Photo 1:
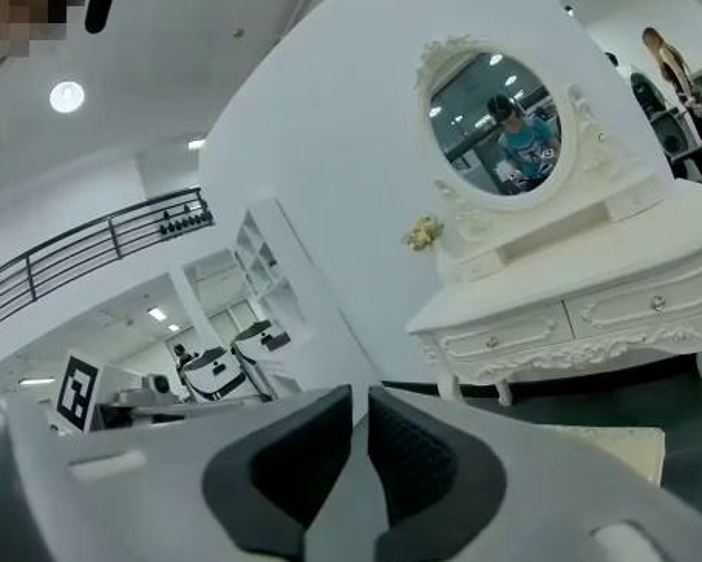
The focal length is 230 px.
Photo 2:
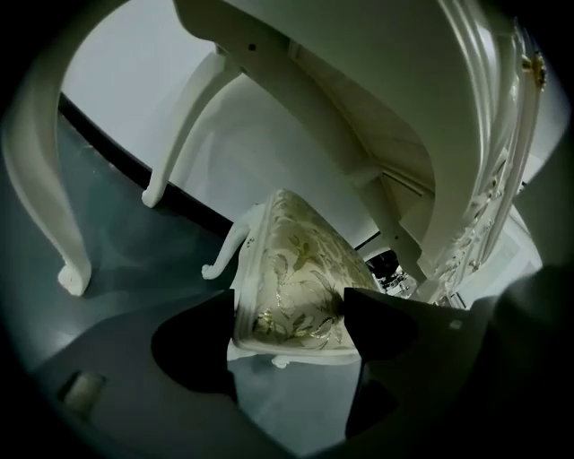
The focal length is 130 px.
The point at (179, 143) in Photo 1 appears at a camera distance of 3.71 m.
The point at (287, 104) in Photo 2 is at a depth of 0.24 m.
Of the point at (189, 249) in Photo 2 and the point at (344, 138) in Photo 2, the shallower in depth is the point at (344, 138) in Photo 2.
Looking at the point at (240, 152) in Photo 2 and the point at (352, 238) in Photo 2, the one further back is the point at (352, 238) in Photo 2.
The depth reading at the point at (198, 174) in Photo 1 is 3.05 m.
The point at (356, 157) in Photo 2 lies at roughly 0.31 m from the camera.
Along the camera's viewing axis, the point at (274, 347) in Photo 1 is 2.14 m out.
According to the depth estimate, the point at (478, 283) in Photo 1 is 0.75 m from the camera.
